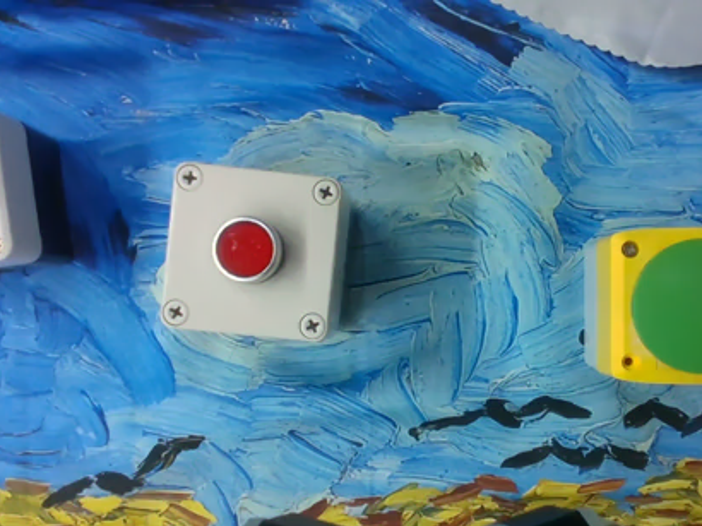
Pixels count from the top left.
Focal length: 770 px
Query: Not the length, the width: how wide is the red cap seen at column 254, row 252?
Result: ~2.7 centimetres
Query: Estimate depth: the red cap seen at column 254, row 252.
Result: ~32.9 centimetres
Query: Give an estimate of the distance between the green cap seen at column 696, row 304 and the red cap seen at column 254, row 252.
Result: ~19.4 centimetres
